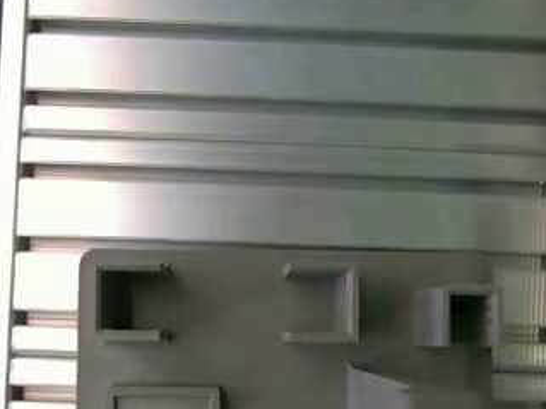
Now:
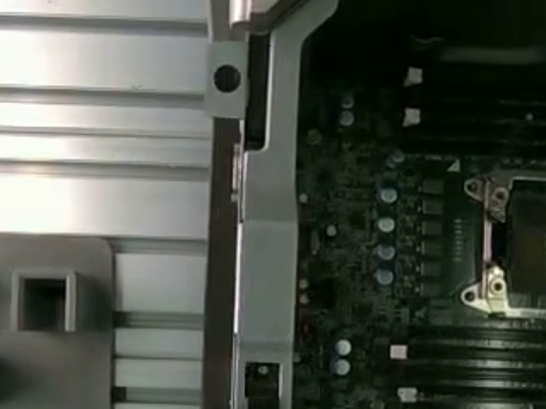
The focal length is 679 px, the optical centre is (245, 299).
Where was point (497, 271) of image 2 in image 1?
out of view
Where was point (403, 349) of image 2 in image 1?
out of view
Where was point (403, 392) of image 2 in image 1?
out of view
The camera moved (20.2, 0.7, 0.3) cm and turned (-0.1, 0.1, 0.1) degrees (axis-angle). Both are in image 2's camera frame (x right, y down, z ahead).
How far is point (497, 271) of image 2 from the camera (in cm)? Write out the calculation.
Same point in image 1: out of view, so can't triangulate
Estimated depth ≈ 34.2 cm
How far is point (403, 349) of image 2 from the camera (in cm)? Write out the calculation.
Same point in image 1: out of view, so can't triangulate
Estimated depth ≈ 32.4 cm
